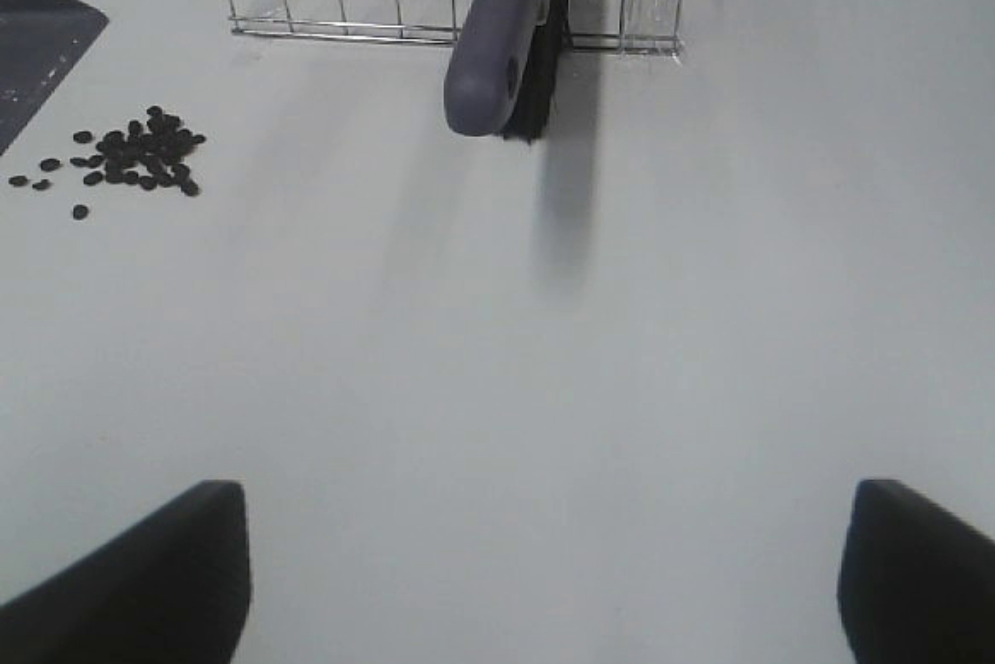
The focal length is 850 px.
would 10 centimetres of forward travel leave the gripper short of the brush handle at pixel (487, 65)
yes
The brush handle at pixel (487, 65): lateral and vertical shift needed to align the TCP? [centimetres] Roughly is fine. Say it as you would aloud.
two centimetres left; four centimetres up
